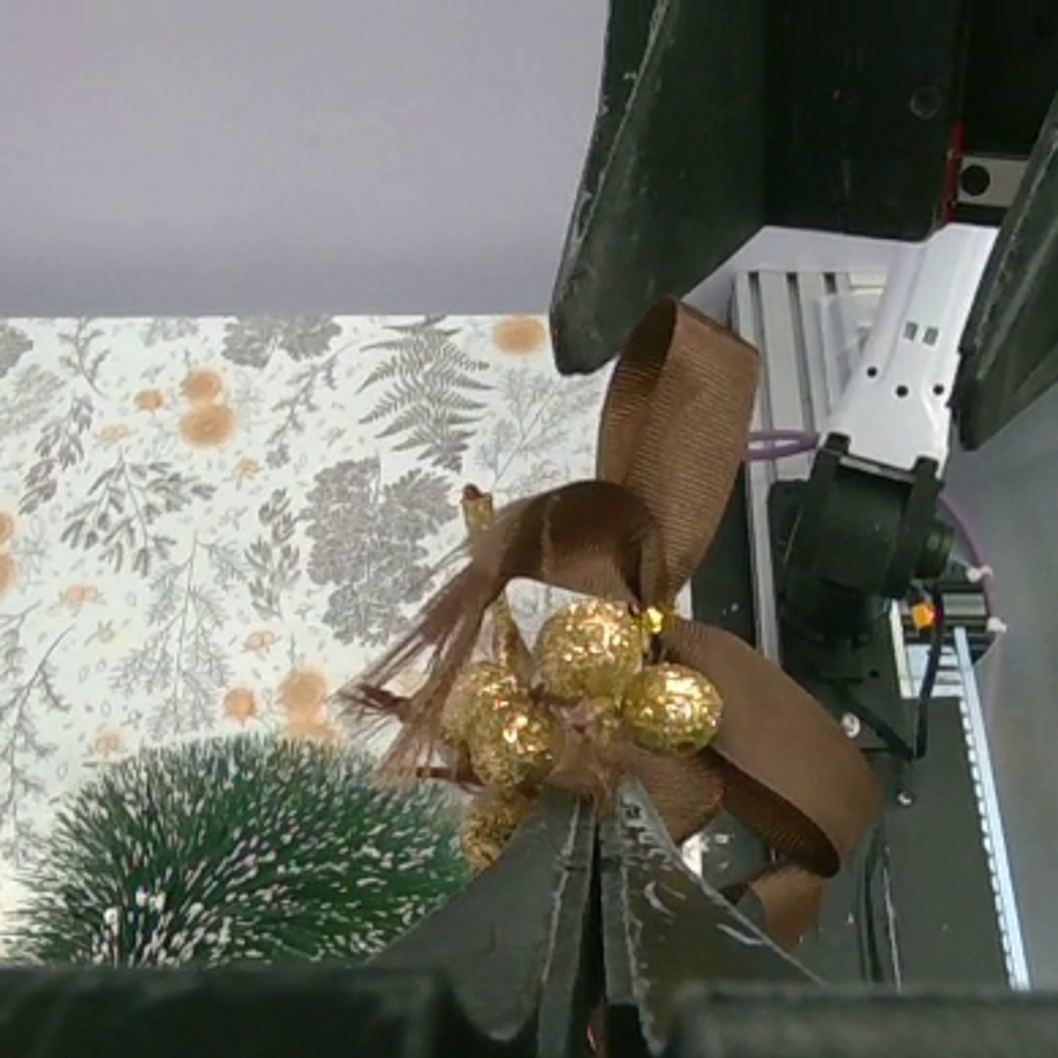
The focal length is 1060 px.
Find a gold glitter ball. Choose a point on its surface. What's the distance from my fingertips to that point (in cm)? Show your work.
Where the fingertips would meet: pixel (594, 800), depth ≈ 14.9 cm
Gold glitter ball: pixel (515, 735), depth ≈ 13.2 cm
Forward = object depth - fingertip depth = 13.2 - 14.9 = -1.7 cm
Right of the fingertips ≈ -1.0 cm
Down from the fingertips ≈ -1.0 cm
Total distance = √(forward² + right² + down²) = √((-1.7)² + (-1.0)² + (-1.0)²) = 2.2 cm
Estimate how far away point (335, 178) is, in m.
0.76
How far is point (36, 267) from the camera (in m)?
0.82
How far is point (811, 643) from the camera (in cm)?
65.5
